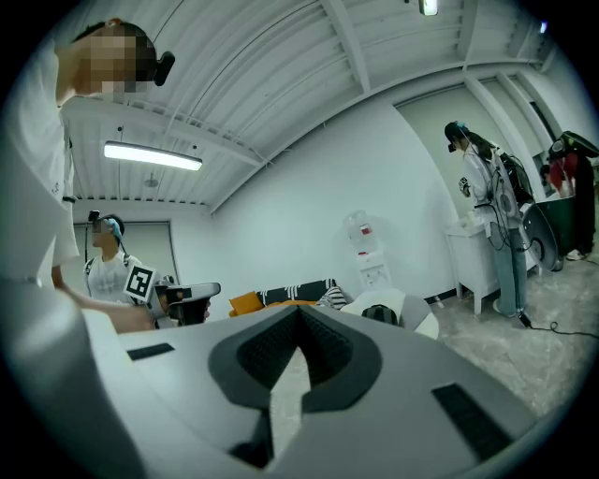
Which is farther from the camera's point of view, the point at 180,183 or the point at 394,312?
the point at 180,183

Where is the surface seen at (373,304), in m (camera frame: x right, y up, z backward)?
(0.667, -0.640, -1.125)

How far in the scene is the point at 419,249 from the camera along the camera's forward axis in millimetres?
1281

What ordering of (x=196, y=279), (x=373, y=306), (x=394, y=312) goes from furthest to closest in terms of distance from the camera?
(x=196, y=279) → (x=373, y=306) → (x=394, y=312)

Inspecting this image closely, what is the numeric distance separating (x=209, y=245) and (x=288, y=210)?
6.959 ft

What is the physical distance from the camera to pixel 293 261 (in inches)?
82.64

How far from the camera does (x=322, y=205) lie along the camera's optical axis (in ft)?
6.028

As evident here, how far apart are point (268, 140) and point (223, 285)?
3044 millimetres

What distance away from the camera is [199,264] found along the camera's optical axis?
2547mm

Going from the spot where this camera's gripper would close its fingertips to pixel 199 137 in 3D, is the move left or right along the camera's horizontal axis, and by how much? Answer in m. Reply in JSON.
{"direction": "left", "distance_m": 1.204}

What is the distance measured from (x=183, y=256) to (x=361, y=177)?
3371mm

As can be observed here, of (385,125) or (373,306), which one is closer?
(373,306)

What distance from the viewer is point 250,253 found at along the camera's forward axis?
2.561 metres

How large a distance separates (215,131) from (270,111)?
758mm

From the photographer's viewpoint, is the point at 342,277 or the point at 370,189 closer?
the point at 370,189

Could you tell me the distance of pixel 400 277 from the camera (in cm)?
139.5

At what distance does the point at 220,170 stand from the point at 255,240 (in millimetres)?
1410

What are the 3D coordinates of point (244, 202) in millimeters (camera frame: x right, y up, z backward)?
(-1104, 634, -2600)

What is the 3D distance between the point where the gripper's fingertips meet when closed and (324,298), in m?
1.423

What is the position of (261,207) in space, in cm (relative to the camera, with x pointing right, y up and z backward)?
(-69.2, 48.5, -237.9)

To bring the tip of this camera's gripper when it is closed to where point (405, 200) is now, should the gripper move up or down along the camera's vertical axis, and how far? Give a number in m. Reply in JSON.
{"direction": "up", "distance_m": 0.437}

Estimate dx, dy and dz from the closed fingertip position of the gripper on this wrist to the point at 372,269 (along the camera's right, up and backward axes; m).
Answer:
(0.719, -0.296, -1.175)

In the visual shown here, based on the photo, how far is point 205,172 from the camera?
2016mm

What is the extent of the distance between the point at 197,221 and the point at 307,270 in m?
2.675

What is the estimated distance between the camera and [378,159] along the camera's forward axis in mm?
1445

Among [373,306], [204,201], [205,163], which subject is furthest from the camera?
[204,201]

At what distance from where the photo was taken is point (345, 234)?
1.707 meters
